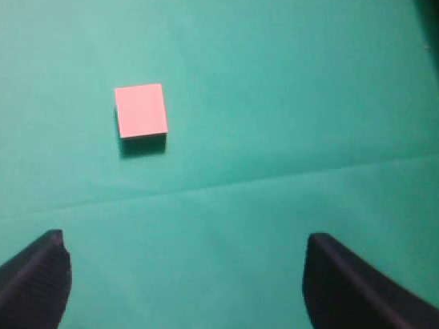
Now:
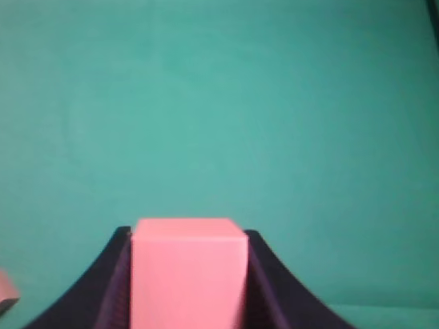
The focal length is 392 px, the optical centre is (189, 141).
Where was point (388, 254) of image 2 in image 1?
[291, 114]
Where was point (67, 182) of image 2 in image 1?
out of view
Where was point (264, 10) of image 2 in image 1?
out of view
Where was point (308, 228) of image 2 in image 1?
[194, 100]
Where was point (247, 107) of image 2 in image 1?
out of view
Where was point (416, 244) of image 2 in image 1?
[324, 96]
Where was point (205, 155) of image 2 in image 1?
[42, 22]
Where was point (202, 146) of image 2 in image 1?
[35, 10]
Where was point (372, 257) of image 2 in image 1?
[272, 121]
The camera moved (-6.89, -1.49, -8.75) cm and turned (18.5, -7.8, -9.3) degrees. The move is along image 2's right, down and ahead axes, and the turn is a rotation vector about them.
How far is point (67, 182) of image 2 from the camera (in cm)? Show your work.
In image 1: out of view, so can't triangulate
Estimated depth: about 36.8 cm
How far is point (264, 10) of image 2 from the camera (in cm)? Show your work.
In image 1: out of view, so can't triangulate
Estimated depth: about 43.6 cm
